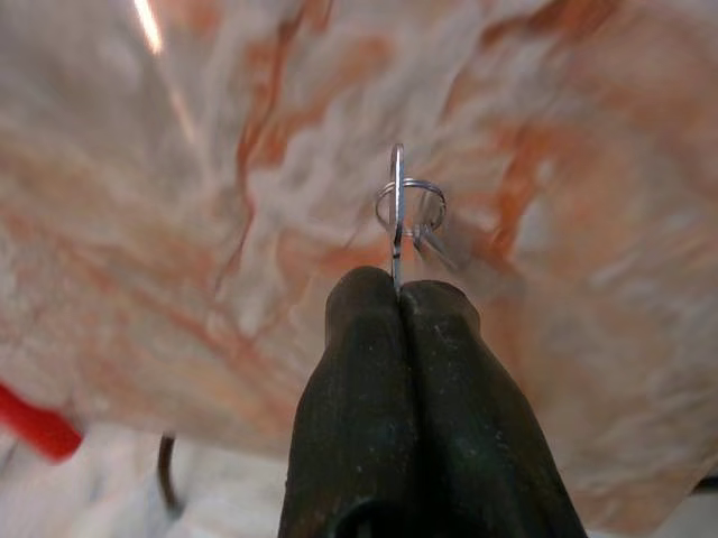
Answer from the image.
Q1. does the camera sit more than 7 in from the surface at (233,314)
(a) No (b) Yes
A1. b

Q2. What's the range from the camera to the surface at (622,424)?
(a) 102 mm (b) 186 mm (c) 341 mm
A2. c

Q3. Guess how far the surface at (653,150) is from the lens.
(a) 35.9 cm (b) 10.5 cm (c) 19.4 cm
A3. c

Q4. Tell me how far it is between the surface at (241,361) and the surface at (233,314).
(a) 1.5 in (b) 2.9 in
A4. b

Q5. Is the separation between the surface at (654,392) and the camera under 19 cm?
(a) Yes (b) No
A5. b

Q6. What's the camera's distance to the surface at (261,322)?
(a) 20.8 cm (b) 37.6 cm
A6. b

